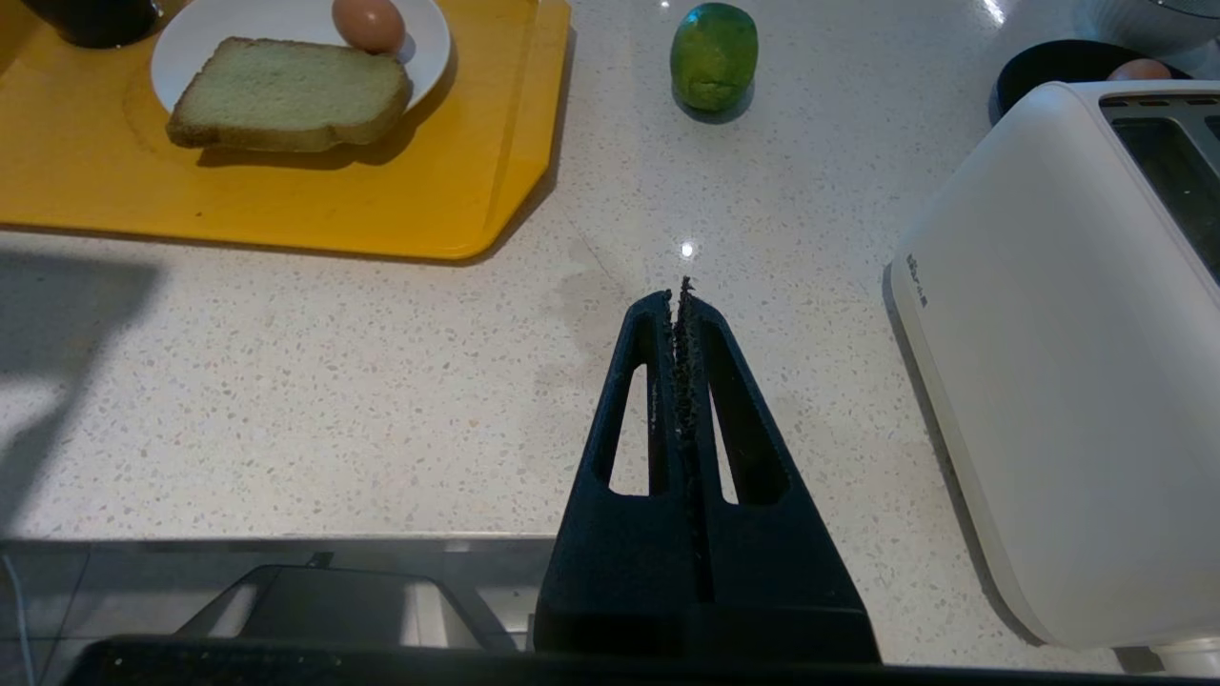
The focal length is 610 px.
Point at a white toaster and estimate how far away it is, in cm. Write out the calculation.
Pixel: (1067, 332)
Edges: (1055, 79), (1055, 643)
Span in pixels = 643 - 79 = 564 px
Physical span: about 24.7 cm
Depth = focal length * physical span / span in pixels = 610 * 24.7 / 564 = 26.7 cm
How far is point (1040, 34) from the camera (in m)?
0.540
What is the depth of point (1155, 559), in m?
0.216
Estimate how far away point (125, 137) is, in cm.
41.2
